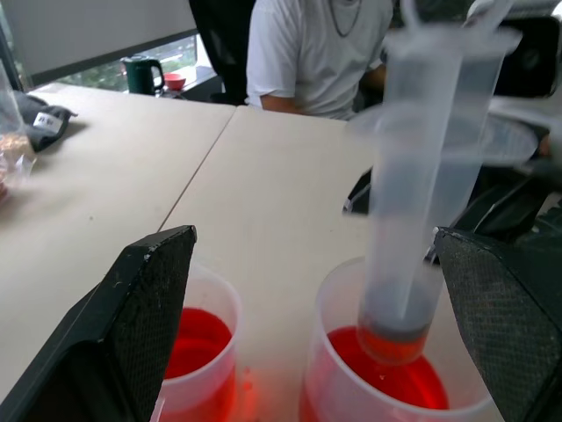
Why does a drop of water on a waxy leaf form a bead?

Water molecules attract one another more strongly than they are attracted to the wax, so surface tension pulls the drop into a rounded shape.

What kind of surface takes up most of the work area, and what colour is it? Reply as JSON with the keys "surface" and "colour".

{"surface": "tabletop", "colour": "off-white"}

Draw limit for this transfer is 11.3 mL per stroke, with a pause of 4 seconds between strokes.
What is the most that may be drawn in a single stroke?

11.3 mL

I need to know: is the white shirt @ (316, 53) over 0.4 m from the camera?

yes

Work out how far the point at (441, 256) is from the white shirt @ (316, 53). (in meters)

approximately 0.906 m

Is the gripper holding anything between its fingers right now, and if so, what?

It looks to be holding or lined up with a large clear plastic syringe, though its grip isn't plain to see.

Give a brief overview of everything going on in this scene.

Two translucent cups of red liquid stand on a pale table, with a large clear syringe dipped into the one on the right. Dark gripper fingers come in from both sides of the view. Behind the table are a seated person, a dark green mug and a window.

